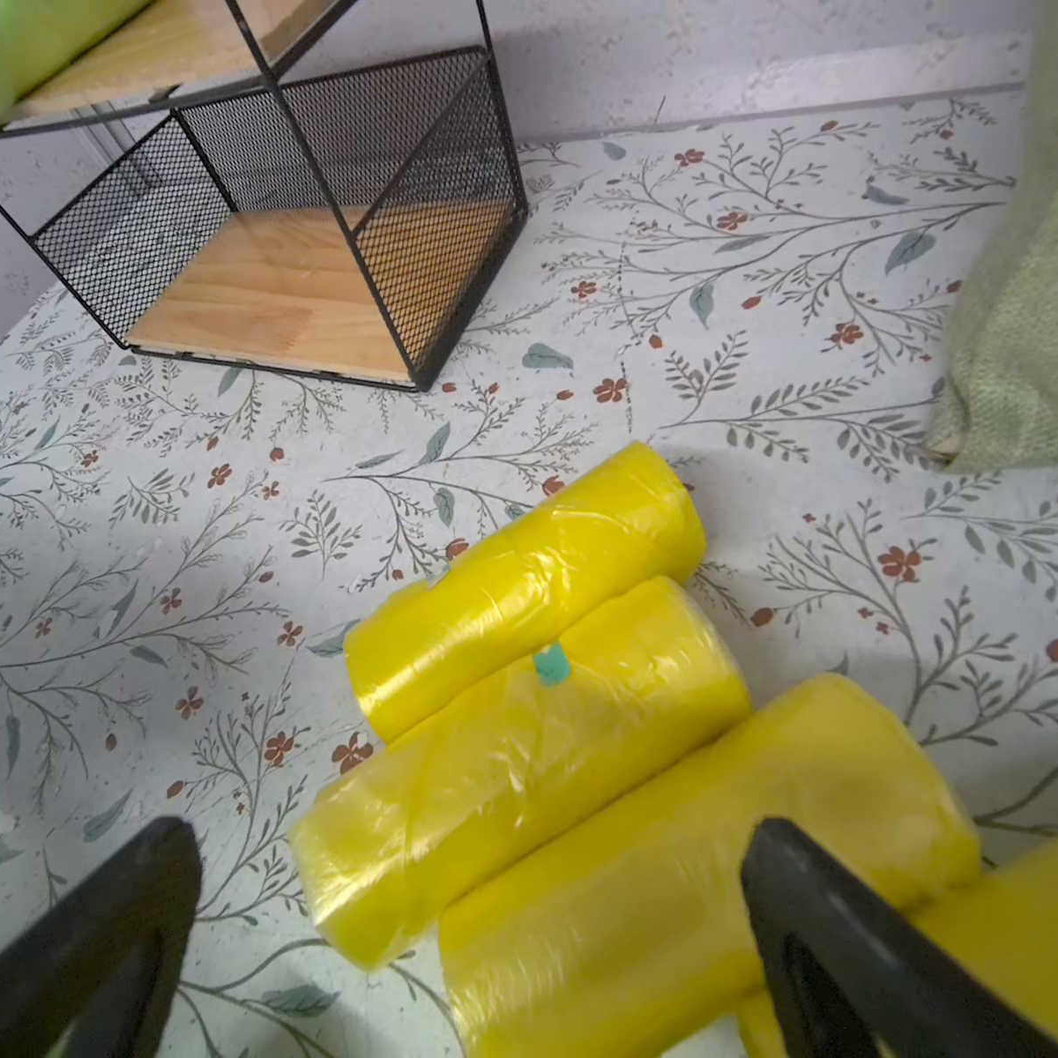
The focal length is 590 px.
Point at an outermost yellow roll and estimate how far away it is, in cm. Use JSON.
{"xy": [614, 531], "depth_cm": 20.8}
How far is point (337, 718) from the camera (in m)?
0.254
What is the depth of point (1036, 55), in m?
0.180
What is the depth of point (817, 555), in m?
0.228
